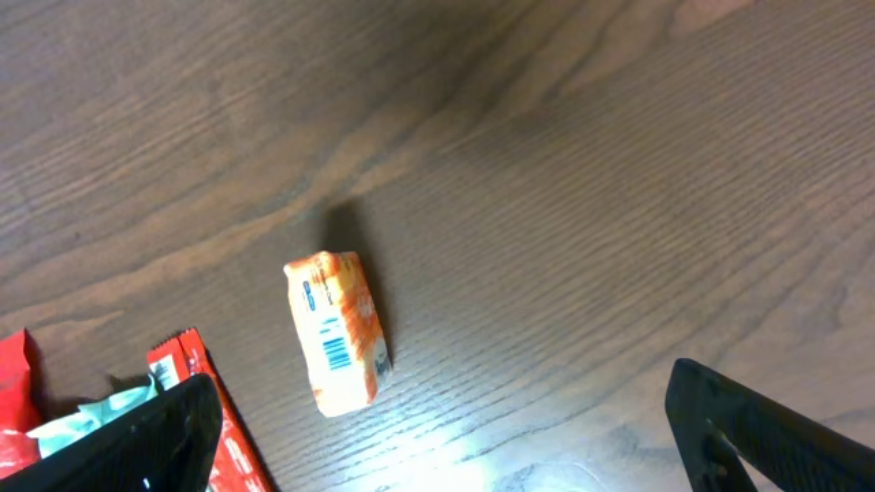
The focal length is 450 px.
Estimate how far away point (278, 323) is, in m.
0.26
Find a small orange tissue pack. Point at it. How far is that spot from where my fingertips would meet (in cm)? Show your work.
Where the fingertips would meet: at (432, 406), depth ≈ 9.5 cm
Small orange tissue pack: at (338, 328), depth ≈ 20.4 cm
Ahead = object depth - fingertip depth = 20.4 - 9.5 = 10.9 cm
Right of the fingertips ≈ -4.3 cm
Down from the fingertips ≈ 0.4 cm
Total distance = sqrt(ahead^2 + right^2 + down^2) = sqrt(10.9^2 + (-4.3)^2 + 0.4^2) = 11.7 cm
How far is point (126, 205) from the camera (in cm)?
27.0
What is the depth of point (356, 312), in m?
0.21
